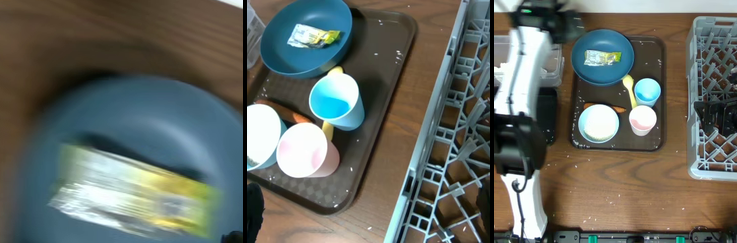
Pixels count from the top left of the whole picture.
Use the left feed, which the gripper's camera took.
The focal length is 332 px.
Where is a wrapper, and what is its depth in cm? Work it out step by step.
Position in the image: (137, 189)
Opposite edges: (124, 232), (144, 162)
Size in pixels = √((144 - 124)² + (232 - 162)²) = 73 px
True size ≈ 6.1 cm
Depth = focal length × true size / size in pixels = 332 × 6.1 / 73 = 27.7 cm
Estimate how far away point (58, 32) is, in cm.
28.3
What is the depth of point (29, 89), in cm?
27.3
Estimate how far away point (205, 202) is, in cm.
27.6
